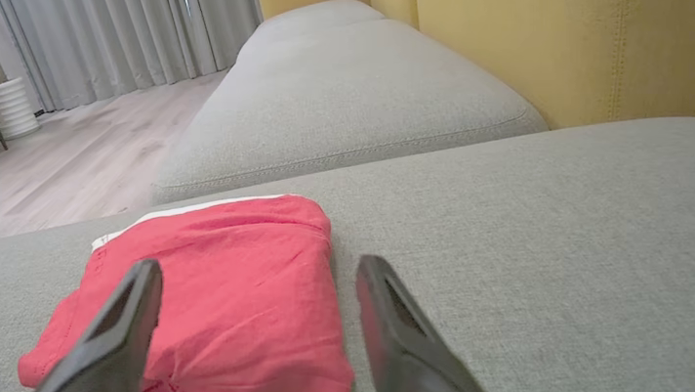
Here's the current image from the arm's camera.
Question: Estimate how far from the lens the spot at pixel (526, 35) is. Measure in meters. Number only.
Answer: 0.750

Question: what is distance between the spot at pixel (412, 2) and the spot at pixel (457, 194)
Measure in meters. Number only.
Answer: 1.398

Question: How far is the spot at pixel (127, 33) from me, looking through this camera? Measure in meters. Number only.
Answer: 3.496

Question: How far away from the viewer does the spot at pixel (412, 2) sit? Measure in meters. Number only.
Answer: 1.630

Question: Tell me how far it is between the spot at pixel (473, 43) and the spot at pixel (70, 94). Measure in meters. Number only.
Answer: 3.631

